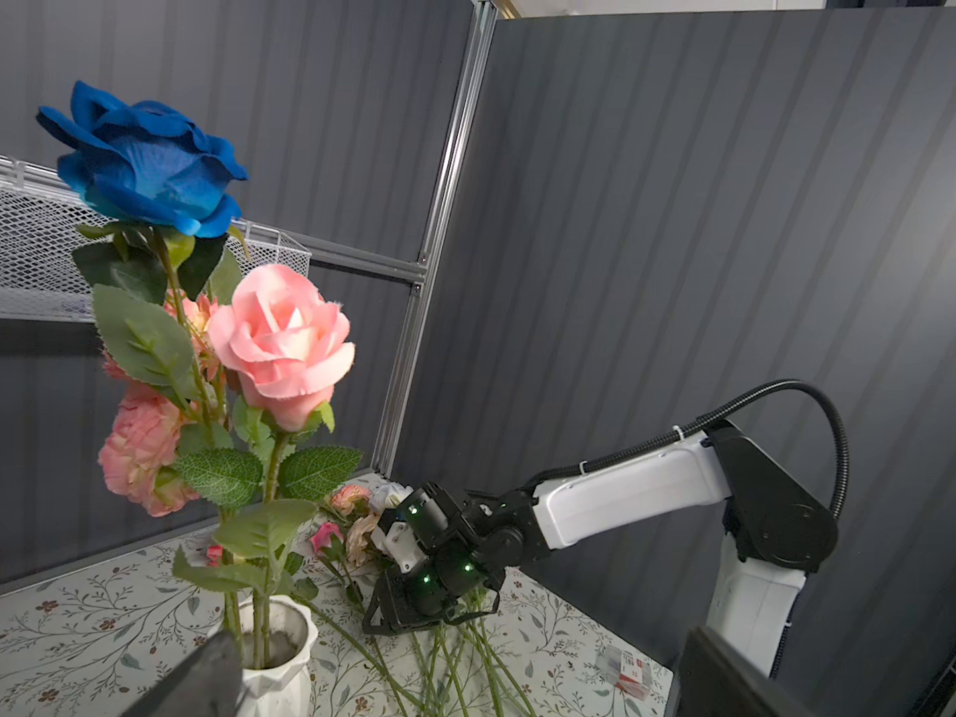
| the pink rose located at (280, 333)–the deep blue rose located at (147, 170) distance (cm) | 9.5 |
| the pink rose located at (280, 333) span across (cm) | 5.2 |
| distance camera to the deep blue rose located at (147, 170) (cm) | 19.0 |
